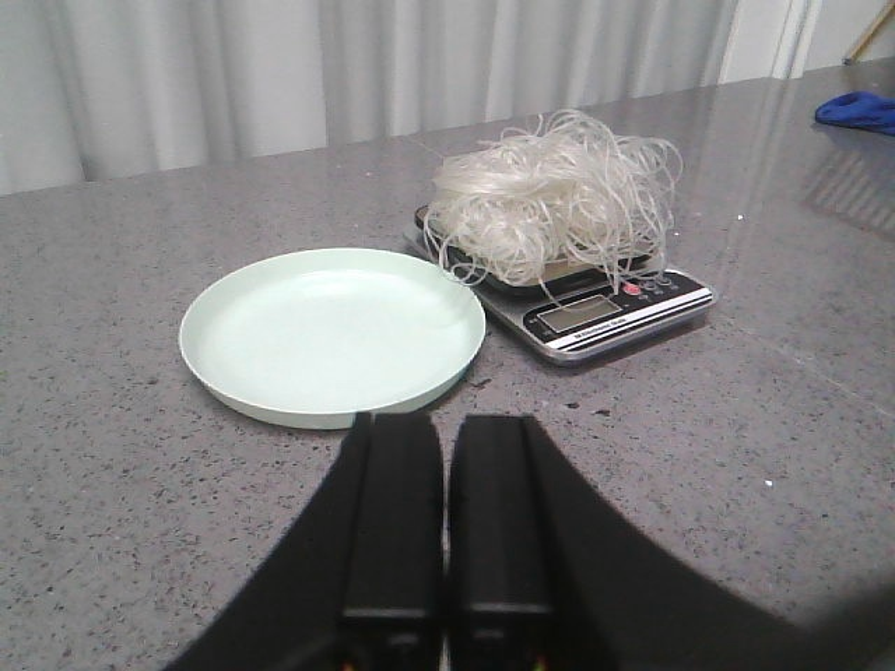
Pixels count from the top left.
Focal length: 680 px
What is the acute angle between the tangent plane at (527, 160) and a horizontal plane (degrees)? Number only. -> 17
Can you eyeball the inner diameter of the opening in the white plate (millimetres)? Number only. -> 179
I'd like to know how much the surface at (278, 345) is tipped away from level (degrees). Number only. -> 0
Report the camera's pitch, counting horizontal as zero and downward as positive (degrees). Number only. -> 34
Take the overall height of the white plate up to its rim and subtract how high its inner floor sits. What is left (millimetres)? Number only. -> 18
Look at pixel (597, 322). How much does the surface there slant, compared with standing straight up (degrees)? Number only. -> 88
